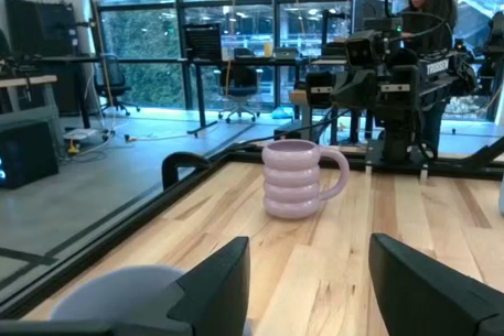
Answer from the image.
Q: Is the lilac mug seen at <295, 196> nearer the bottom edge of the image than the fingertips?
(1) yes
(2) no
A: (2)
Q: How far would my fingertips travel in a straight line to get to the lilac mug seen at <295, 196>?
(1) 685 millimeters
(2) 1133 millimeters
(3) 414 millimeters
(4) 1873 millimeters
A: (3)
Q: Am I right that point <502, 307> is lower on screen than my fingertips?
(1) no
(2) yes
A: (2)
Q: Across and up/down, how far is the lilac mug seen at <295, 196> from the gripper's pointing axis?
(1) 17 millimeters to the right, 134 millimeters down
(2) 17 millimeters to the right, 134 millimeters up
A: (1)
